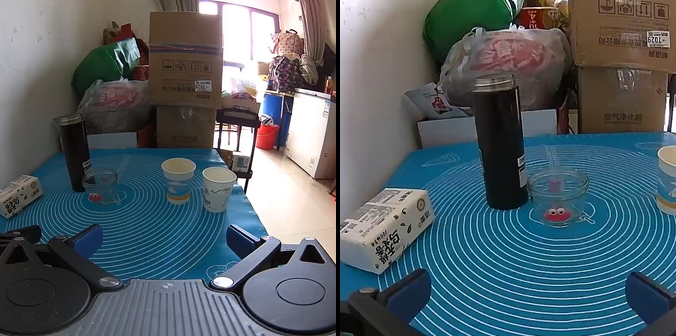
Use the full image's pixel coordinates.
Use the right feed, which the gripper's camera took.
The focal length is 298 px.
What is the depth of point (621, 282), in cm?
30.2
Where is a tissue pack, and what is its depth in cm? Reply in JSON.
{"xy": [380, 229], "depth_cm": 31.9}
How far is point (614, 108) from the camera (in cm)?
73.9
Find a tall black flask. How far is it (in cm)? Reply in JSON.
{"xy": [499, 147], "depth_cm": 39.8}
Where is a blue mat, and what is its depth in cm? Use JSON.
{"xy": [530, 284], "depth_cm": 31.1}
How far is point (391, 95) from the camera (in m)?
0.606
